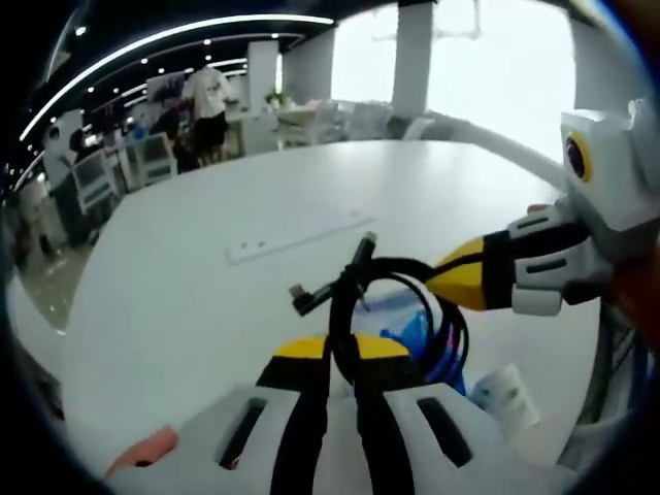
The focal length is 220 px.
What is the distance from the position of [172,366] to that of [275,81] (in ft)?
18.597

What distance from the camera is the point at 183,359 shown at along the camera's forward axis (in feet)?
0.618

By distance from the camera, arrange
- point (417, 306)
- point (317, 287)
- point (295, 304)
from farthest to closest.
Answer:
point (317, 287) → point (417, 306) → point (295, 304)

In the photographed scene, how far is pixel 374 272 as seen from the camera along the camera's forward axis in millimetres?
147

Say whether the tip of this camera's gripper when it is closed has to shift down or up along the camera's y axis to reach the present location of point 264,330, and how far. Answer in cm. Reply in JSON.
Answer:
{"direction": "down", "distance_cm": 5.8}

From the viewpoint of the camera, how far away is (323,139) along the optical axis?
2.375 m

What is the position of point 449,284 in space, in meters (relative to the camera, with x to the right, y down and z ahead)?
(0.070, 0.027, 0.125)

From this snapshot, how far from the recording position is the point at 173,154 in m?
1.637

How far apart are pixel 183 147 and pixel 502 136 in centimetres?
329.9

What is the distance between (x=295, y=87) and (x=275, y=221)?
5763mm

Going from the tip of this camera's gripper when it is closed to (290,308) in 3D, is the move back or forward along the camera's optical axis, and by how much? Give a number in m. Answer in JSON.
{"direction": "forward", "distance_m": 0.144}

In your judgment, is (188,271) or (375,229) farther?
(375,229)

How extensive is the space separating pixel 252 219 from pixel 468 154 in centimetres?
130.6

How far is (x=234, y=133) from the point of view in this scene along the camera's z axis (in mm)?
2402

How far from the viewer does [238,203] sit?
480 mm

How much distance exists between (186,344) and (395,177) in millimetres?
652

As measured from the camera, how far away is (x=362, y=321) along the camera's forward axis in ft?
0.789

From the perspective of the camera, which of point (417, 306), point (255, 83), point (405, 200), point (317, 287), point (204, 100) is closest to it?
point (417, 306)

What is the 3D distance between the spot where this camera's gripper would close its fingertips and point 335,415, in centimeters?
12.7

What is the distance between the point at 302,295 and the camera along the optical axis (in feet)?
0.409

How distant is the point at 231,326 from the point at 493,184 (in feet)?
3.204

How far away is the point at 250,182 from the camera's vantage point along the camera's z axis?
58.1 cm

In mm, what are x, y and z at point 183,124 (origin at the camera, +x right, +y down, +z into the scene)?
(-1852, -1390, 1830)

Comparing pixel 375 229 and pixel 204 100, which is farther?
pixel 204 100

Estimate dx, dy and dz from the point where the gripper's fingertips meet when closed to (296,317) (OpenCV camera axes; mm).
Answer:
(-51, 44, 136)

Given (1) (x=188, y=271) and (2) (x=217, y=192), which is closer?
(1) (x=188, y=271)

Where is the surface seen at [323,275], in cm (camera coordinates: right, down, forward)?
(-2.3, 5.0, 31.7)
